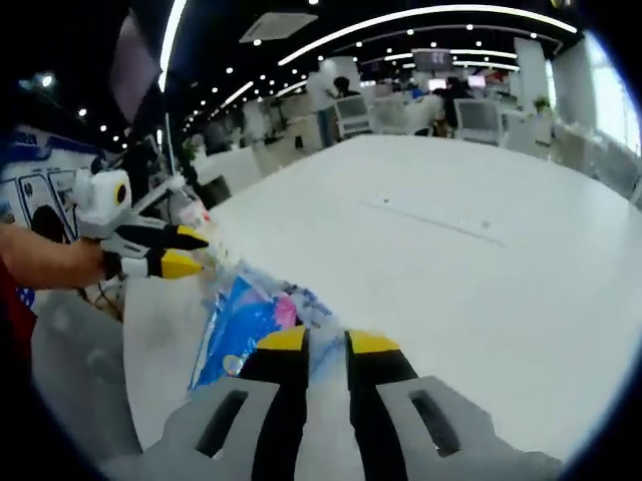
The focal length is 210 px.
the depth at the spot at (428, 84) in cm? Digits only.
215.0

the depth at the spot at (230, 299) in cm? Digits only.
19.2

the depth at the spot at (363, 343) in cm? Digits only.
8.6

